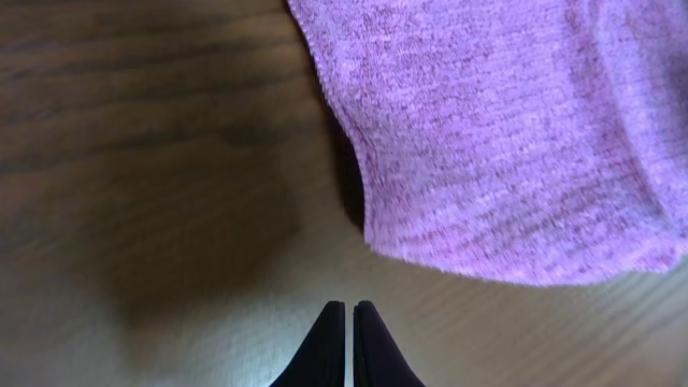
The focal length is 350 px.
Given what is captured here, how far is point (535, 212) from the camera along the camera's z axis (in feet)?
0.495

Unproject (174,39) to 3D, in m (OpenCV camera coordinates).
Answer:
(-0.059, -0.053, 0.120)

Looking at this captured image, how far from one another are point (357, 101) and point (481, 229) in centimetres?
7.0

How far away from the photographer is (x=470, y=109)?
0.492 feet

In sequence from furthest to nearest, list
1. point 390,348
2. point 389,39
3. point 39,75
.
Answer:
point 389,39
point 39,75
point 390,348

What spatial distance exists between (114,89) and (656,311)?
27.8 centimetres

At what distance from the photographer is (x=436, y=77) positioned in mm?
146

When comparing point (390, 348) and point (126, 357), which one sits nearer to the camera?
point (390, 348)

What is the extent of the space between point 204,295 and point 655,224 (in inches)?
8.02

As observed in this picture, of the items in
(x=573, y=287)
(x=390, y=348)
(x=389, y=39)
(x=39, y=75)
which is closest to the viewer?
(x=390, y=348)

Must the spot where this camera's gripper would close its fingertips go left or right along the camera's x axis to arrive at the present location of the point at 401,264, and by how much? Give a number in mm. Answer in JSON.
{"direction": "right", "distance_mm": 24}

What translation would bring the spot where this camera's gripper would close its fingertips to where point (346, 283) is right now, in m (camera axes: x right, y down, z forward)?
(0.001, 0.001, 0.040)

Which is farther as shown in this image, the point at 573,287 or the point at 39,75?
the point at 573,287

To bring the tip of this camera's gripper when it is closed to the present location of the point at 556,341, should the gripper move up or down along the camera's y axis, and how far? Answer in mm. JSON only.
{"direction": "down", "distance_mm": 38}

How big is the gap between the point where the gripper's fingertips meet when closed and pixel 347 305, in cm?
4.1

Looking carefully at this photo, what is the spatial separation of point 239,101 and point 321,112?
3.1cm

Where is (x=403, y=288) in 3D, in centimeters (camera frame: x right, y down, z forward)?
(2.3, 3.9, 14.3)

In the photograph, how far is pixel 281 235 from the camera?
0.128 m

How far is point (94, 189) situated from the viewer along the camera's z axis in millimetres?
110

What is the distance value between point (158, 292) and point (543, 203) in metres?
0.157

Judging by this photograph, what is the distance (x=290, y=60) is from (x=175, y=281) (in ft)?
0.292

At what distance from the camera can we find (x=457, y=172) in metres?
0.142

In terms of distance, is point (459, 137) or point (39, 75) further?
point (459, 137)

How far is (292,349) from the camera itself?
127 mm

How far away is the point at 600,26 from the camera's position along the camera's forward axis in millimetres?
175

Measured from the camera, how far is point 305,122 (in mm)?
133

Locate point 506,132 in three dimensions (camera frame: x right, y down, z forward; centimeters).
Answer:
(7.1, -2.7, 15.4)
